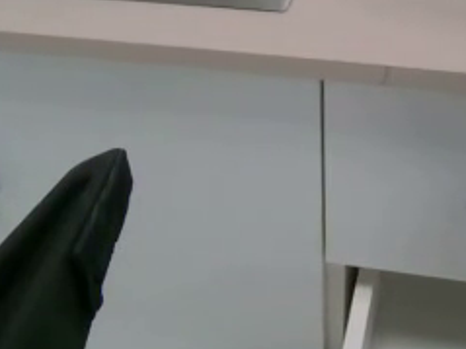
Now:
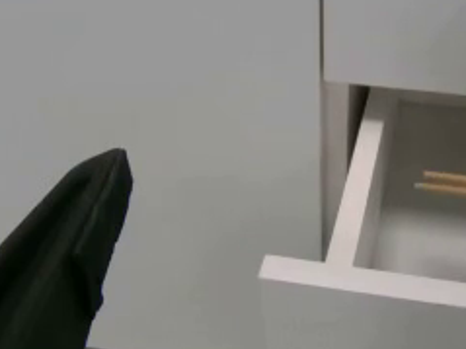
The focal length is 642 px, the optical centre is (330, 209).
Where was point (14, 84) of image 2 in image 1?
hidden
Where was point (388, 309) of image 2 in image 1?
out of view
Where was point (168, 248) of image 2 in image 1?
out of view
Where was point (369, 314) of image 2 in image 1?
out of view
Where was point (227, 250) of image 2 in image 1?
out of view
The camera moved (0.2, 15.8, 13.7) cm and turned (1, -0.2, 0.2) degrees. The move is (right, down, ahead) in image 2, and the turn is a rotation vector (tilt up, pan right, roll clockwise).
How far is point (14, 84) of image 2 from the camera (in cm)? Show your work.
Same point in image 1: hidden, so can't triangulate
Depth ≈ 52.9 cm
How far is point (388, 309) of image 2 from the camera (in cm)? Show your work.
Same point in image 1: out of view, so can't triangulate
Depth ≈ 34.6 cm
